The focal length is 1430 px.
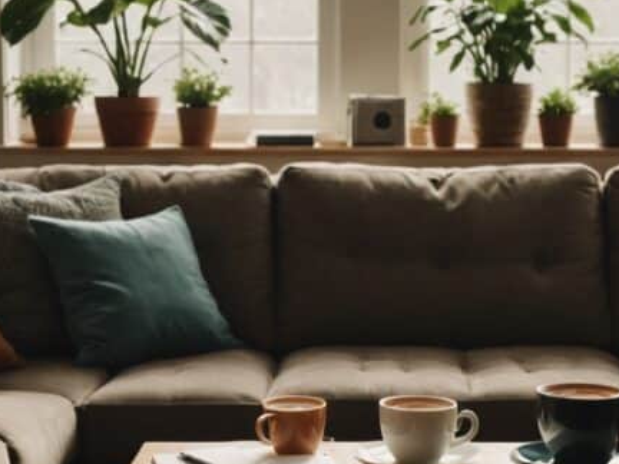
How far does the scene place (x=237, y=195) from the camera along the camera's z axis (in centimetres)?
370

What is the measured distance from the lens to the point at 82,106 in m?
5.06

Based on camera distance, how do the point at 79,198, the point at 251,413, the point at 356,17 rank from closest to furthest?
the point at 251,413, the point at 79,198, the point at 356,17

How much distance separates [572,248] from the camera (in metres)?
3.60

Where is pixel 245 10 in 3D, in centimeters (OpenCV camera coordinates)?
(-22, -78, 502)

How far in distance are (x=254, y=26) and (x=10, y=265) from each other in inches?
72.3

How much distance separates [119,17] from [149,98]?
426mm

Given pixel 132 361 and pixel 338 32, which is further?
pixel 338 32

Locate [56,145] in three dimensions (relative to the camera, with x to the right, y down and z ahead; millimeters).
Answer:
(-825, -284, 4744)

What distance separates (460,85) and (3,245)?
2.05 m

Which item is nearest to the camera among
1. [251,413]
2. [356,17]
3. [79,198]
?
[251,413]

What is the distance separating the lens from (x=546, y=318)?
3.54m

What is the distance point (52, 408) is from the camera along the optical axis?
295cm

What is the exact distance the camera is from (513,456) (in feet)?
7.18

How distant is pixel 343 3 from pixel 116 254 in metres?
1.76

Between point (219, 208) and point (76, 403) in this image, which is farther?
point (219, 208)

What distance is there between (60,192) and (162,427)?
0.83 metres

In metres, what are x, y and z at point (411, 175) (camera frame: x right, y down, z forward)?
(0.27, -0.15, 3.73)

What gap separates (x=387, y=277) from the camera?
11.8 feet

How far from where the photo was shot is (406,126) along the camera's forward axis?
188 inches

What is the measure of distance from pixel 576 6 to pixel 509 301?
1485 mm

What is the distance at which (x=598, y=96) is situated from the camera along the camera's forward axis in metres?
4.64

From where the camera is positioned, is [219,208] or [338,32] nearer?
[219,208]
